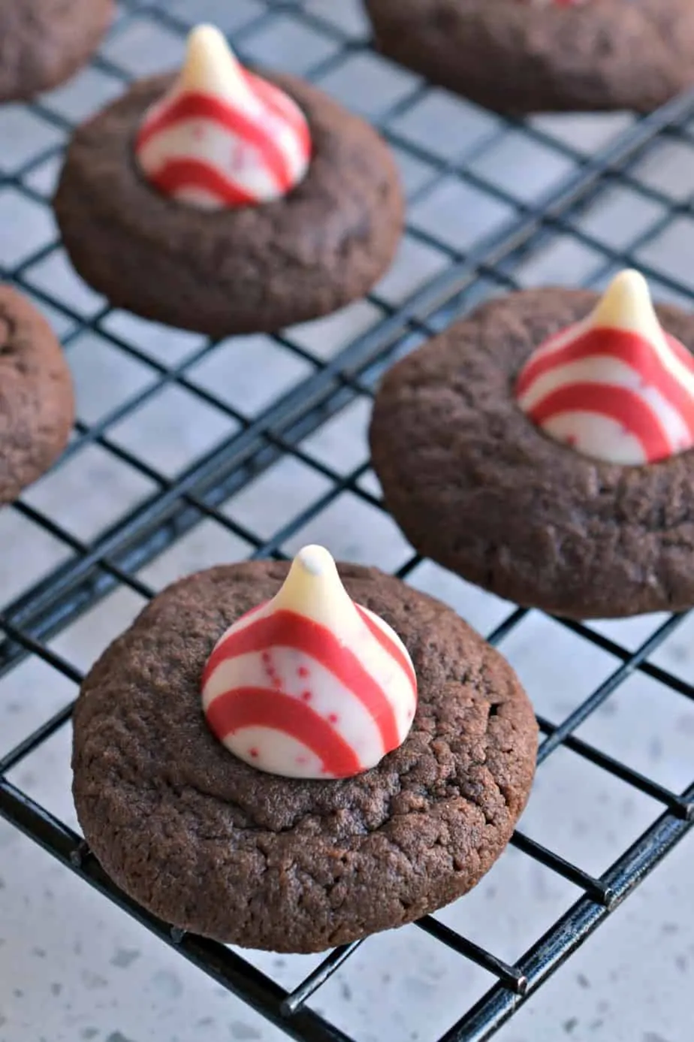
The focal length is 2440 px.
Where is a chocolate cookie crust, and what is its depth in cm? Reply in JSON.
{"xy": [285, 824], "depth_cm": 25.7}
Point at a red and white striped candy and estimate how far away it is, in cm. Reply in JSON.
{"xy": [311, 680], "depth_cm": 25.8}
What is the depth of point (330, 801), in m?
0.258
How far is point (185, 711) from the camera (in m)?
0.266
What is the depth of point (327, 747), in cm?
25.8
